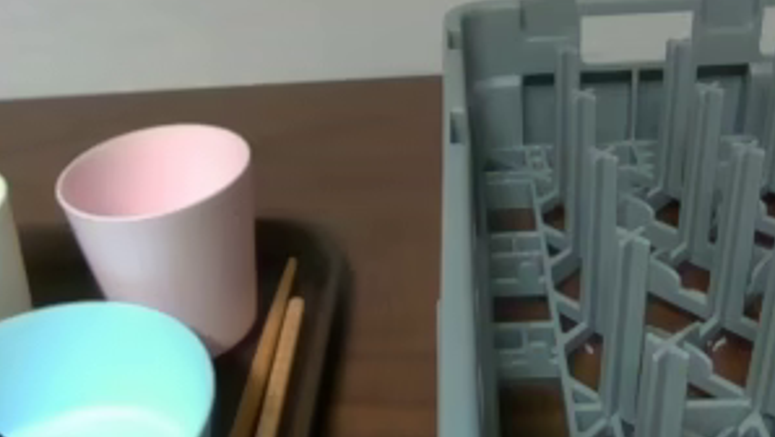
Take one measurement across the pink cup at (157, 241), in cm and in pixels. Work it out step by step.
Real span ≈ 6.8 cm
Edges: (78, 244), (252, 238)
Span in pixels = sqrt((252 - 78)^2 + (244 - 238)^2) = 174 px
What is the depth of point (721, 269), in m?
0.34
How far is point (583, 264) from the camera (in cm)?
36.7
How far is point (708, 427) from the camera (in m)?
0.30
